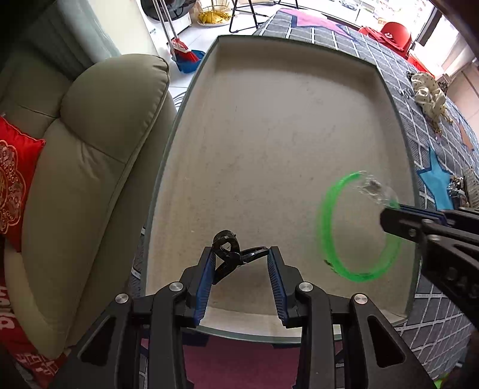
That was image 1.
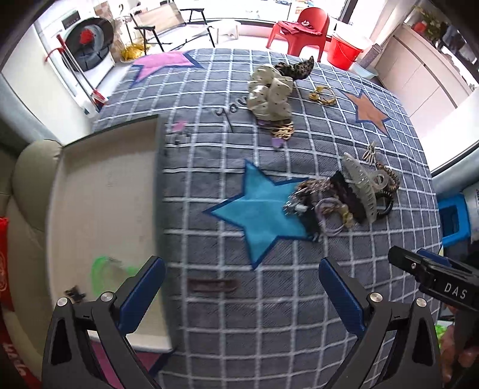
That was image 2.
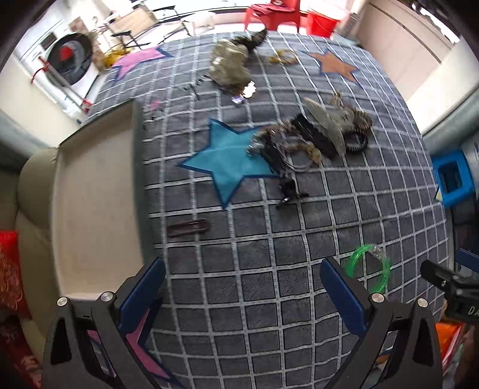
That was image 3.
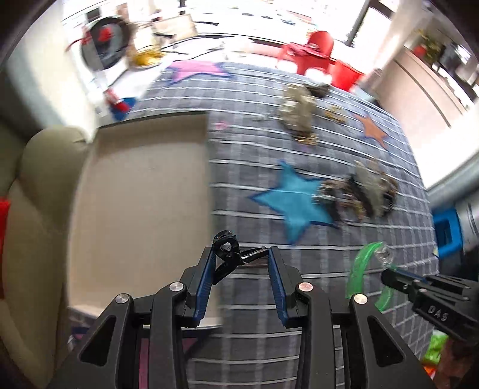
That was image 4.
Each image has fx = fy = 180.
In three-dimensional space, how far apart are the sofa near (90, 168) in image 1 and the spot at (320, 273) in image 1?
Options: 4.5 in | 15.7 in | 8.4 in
15.7 in
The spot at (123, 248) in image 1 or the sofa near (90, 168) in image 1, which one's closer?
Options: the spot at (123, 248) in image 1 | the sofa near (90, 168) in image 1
the sofa near (90, 168) in image 1
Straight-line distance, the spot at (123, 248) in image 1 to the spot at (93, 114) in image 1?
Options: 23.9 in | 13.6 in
13.6 in
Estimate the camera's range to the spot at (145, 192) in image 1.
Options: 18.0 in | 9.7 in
18.0 in
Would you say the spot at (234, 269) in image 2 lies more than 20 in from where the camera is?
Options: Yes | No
No
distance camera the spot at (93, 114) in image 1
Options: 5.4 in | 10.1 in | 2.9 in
10.1 in
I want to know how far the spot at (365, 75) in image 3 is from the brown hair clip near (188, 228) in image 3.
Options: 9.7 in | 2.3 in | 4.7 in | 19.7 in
19.7 in
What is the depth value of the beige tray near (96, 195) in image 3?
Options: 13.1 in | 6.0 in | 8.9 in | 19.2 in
8.9 in
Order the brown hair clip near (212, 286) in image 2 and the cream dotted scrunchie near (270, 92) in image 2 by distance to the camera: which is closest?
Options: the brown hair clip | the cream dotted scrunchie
the brown hair clip
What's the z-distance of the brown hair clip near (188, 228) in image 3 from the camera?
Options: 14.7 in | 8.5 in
8.5 in
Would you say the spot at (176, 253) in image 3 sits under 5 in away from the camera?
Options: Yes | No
No
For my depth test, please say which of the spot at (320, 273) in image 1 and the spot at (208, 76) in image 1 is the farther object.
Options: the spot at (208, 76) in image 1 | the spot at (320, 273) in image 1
the spot at (208, 76) in image 1
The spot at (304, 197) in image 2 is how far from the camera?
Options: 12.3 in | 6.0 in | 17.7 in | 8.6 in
8.6 in
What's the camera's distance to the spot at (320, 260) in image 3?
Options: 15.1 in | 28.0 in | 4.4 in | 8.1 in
8.1 in
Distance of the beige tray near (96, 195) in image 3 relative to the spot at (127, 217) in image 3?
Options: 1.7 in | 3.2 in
3.2 in
